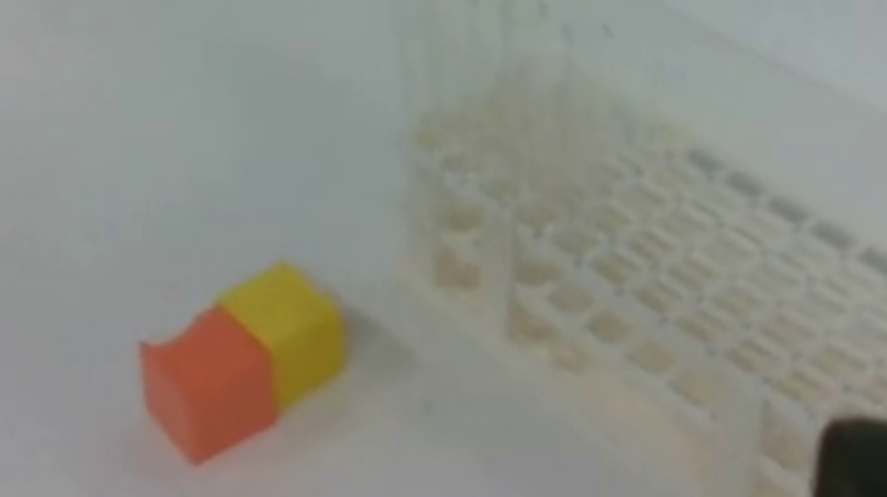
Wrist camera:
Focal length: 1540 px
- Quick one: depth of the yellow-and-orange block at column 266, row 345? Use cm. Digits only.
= 56.3
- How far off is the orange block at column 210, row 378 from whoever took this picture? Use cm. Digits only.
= 55.1
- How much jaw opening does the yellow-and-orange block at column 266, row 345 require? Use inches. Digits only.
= 1.9
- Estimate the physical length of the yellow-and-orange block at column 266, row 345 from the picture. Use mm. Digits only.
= 79
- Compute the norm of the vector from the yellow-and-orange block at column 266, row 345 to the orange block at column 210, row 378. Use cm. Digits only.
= 2.5
